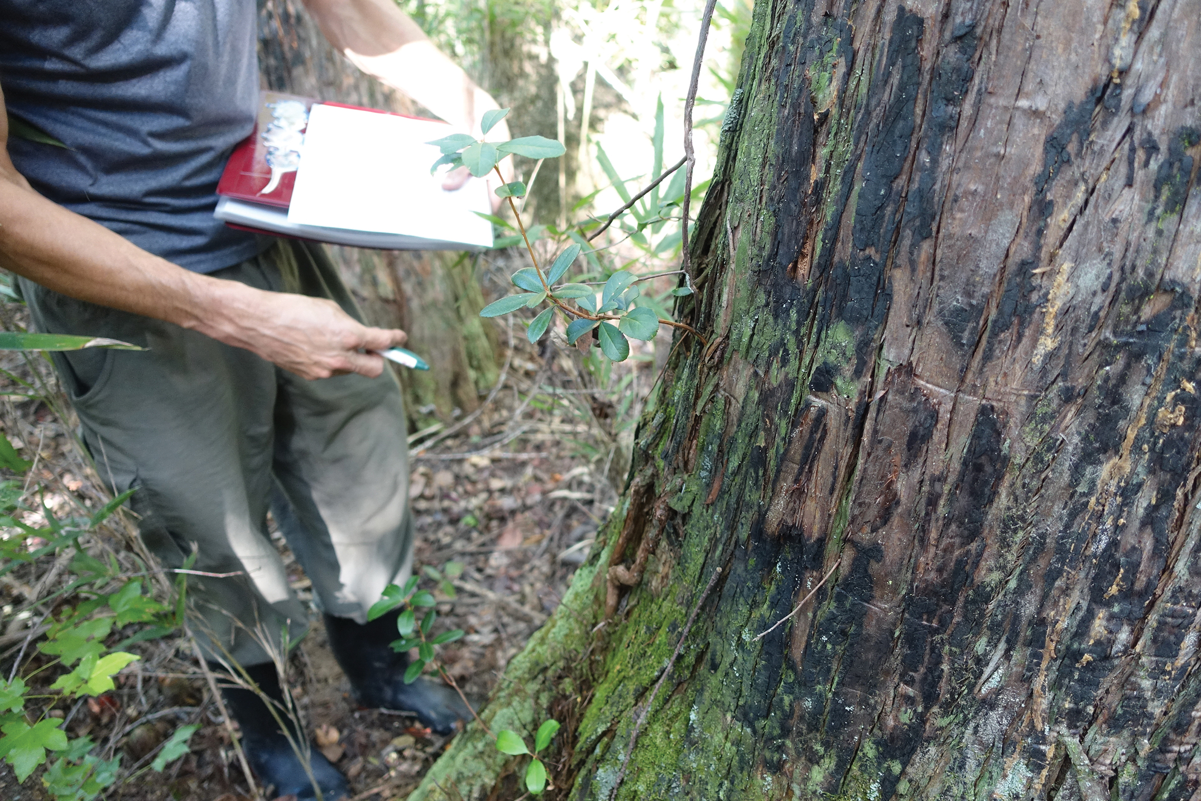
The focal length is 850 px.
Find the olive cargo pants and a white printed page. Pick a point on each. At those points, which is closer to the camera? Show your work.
Olive cargo pants: at (245, 456), depth ≈ 121.7 cm
White printed page: at (382, 179), depth ≈ 110.0 cm
Comparison: 110.0 < 121.7
Closer: white printed page
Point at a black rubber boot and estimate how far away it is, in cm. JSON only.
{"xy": [389, 674], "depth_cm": 148.9}
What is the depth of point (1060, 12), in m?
0.577
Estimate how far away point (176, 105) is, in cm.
101.5
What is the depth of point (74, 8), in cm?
92.5
